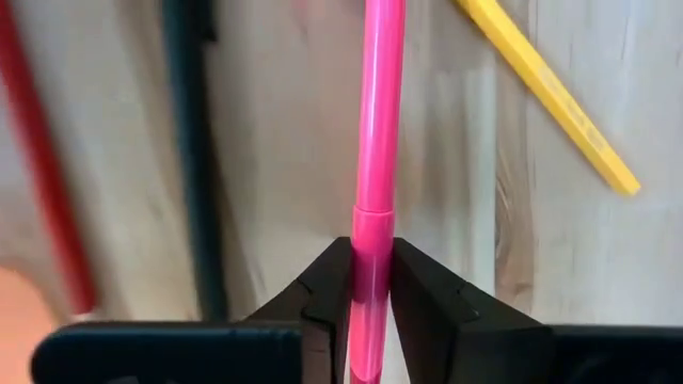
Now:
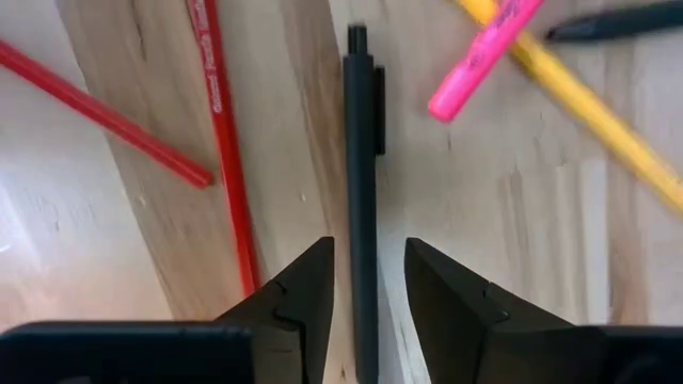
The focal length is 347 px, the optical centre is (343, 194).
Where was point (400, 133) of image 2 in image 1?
[240, 15]
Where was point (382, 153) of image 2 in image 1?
[213, 40]
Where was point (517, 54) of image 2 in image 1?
out of view
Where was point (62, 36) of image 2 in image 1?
out of view
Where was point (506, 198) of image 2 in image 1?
hidden
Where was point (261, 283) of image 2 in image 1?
[74, 210]
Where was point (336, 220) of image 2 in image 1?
[164, 130]
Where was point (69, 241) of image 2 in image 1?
out of view
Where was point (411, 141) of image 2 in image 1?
[254, 27]
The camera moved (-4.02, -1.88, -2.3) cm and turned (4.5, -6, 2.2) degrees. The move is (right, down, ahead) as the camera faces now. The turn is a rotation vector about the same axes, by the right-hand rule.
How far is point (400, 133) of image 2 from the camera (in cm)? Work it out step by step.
Match in image 1: (240, 15)
Lens distortion: small
Without the rotation = (240, 15) rotated by (-4.5, 6, -2.2) degrees = (276, 55)
Shift in x = 276 - 400 = -124 px
Pixels from centre = 276 - 343 = -67 px
Depth = (focal length * move right - pixels from centre * move ahead) / shift = (347 * (-4.02) - (-67) * (-2.3)) / (-124) = (-1394.94 - 154.1) / (-124) = -1549.04 / (-124) = 12.5 cm
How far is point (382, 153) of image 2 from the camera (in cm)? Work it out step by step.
Match in image 1: (213, 40)
Lens distortion: small
Without the rotation = (213, 40) rotated by (-4.5, 6, -2.2) degrees = (251, 80)
Shift in x = 251 - 382 = -131 px
Pixels from centre = 251 - 343 = -92 px
Depth = (focal length * move right - pixels from centre * move ahead) / shift = (347 * (-4.02) - (-92) * (-2.3)) / (-131) = (-1394.94 - 211.6) / (-131) = -1606.54 / (-131) = 12.3 cm
